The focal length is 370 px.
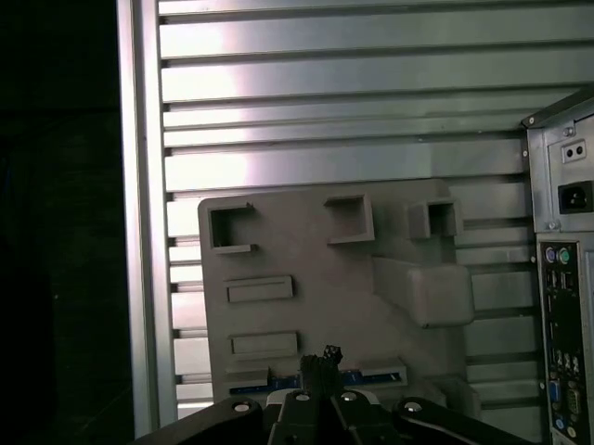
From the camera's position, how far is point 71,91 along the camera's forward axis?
43.60 inches

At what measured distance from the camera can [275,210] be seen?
1.027 ft

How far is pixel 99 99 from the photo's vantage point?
110.5 cm

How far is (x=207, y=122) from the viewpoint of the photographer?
1.051 feet

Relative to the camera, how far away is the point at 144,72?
32.1 cm

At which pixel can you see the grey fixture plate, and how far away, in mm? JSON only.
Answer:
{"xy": [306, 251], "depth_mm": 311}

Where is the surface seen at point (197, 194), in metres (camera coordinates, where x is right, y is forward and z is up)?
(-0.087, 0.320, 0.028)

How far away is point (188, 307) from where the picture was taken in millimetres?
315

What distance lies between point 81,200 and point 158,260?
0.96 meters

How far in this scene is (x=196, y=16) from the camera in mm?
324

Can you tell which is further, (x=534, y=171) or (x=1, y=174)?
(x=1, y=174)

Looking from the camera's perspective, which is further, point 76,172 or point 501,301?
point 76,172

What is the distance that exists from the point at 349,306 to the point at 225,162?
0.16m

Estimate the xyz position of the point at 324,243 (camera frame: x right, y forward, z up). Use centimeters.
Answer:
(2.3, 31.1, -1.4)

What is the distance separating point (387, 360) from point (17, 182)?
1.25 m

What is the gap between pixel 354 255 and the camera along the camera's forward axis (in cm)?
31.1

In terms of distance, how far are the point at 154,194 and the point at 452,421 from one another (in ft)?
0.95
